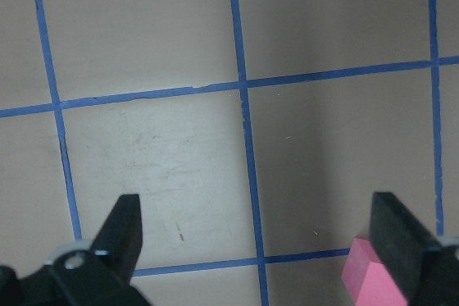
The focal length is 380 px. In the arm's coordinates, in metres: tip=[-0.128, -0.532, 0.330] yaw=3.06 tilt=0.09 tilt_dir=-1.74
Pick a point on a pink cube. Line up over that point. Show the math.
Pink cube: pixel (370, 283)
Going straight down, the gripper lands at: (241, 109)
Offset right in the picture ≈ 0.146 m
Offset up in the picture ≈ -0.198 m
Picture right, in the arm's axes = (cos(yaw), sin(yaw)) = (cos(3.06), sin(3.06)) = (-0.997, 0.082)
Picture up, in the arm's axes = (-sin(yaw), cos(yaw)) = (-0.082, -0.997)
Move = offset right · picture right + offset up · picture up = 0.146 · (-0.997, 0.082) + (-0.198) · (-0.082, -0.997) = (-0.129, 0.209) m
Goal = tip + move = (-0.128, -0.532) + (-0.129, 0.209) = (-0.257, -0.323) m
Distance to move = √((-0.129)² + 0.209²) = 0.246 m
Lined up to begin with (within 0.02 m)? 0.246 ≥ 0.02, so no
